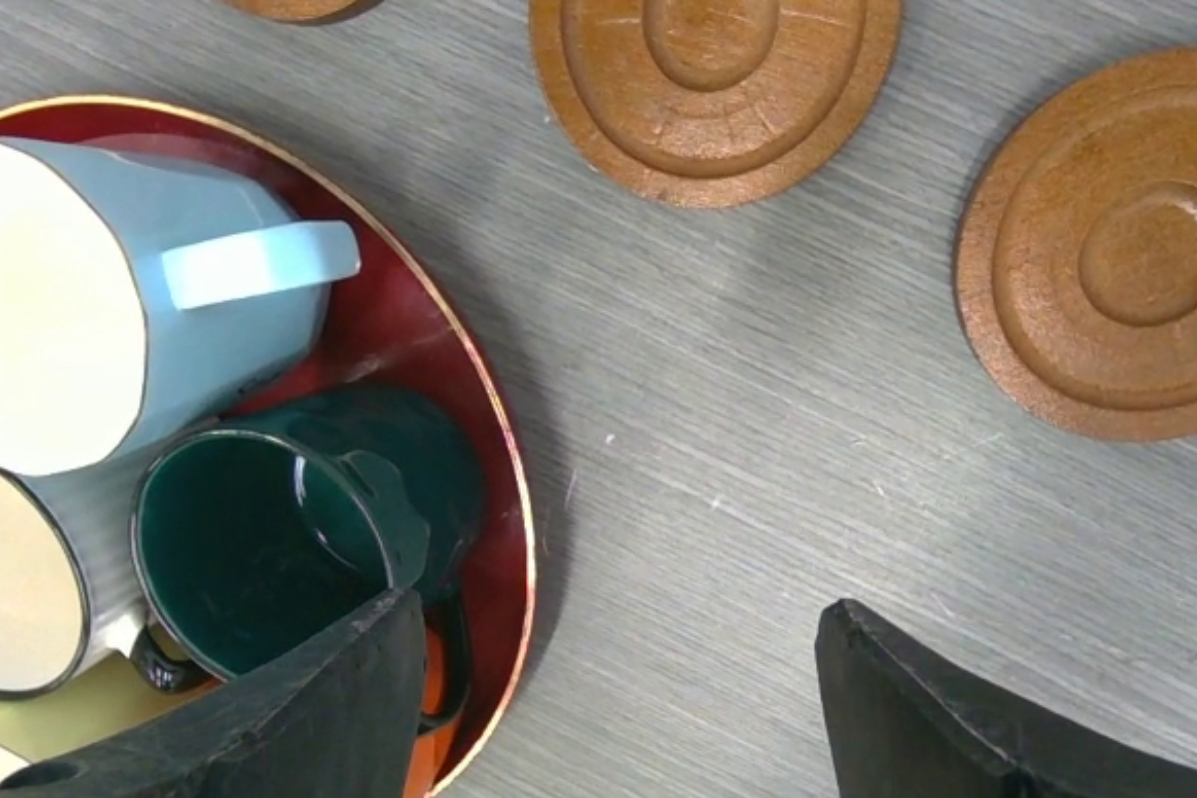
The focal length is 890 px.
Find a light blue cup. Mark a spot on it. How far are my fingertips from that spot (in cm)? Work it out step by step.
Where the fingertips would meet: pixel (619, 613), depth ≈ 14.9 cm
Light blue cup: pixel (99, 278), depth ≈ 21.1 cm
Ahead = object depth − fingertip depth = 21.1 − 14.9 = 6.2 cm
Right of the fingertips ≈ -12.6 cm
Down from the fingertips ≈ -7.2 cm
Distance = √(ahead² + right² + down²) = √(6.2² + (-12.6)² + (-7.2)²) = 15.8 cm
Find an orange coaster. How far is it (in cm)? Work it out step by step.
Pixel: (710, 93)
Opposite edges: (550, 103), (871, 103)
Size in the image = 871 − 550 = 321 px
True size ≈ 9.7 cm
Distance from the camera = focal length × true size ÷ size in the image = 890 × 9.7 ÷ 321 = 26.9 cm
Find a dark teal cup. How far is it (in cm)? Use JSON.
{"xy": [311, 502], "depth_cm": 33.0}
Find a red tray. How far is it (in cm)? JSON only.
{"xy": [395, 340], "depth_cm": 31.8}
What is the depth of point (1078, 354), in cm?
26.7
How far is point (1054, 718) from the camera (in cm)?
9.1
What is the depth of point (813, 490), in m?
0.31
